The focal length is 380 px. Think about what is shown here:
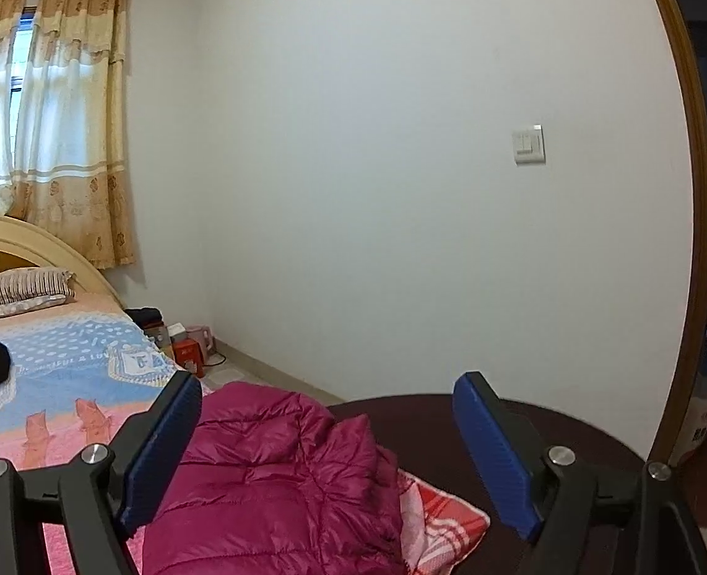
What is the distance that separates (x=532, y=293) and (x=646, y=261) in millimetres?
324

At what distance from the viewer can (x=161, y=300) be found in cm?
209.0

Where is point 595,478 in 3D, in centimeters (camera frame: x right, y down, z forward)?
(5.8, 4.5, 6.8)

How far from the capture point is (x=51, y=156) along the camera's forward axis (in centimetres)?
149.1

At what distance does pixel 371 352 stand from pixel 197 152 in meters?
1.550

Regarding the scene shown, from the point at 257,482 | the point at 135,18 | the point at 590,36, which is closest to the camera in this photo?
the point at 257,482

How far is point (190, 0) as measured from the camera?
185.6 centimetres

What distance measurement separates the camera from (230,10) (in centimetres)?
158.8

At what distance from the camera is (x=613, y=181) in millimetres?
721

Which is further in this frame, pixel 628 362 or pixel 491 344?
pixel 491 344

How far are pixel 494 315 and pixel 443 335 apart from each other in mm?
190

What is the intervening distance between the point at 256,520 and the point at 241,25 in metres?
2.055

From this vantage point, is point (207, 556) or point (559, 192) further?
point (559, 192)

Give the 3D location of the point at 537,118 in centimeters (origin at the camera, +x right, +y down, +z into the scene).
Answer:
(47.2, -41.8, 81.5)

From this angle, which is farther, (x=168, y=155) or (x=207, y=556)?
(x=168, y=155)

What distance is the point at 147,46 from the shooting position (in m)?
1.762

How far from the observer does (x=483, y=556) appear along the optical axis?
288mm

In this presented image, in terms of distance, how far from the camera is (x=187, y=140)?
2058 mm

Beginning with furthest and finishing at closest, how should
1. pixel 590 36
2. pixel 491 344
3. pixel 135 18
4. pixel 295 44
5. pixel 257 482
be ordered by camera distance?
pixel 135 18 > pixel 295 44 > pixel 491 344 > pixel 590 36 > pixel 257 482

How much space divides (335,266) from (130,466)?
1359 millimetres

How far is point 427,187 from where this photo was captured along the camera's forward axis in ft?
3.571

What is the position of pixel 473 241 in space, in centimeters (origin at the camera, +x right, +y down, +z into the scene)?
(33.5, -12.4, 102.2)

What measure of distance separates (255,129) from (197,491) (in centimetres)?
162.1
